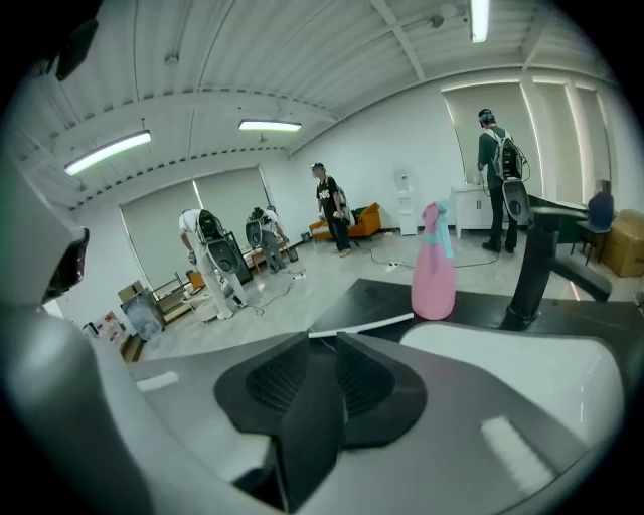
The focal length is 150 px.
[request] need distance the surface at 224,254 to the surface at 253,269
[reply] about 191 centimeters
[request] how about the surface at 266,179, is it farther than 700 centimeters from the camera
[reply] no
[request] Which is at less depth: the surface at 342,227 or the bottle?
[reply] the bottle
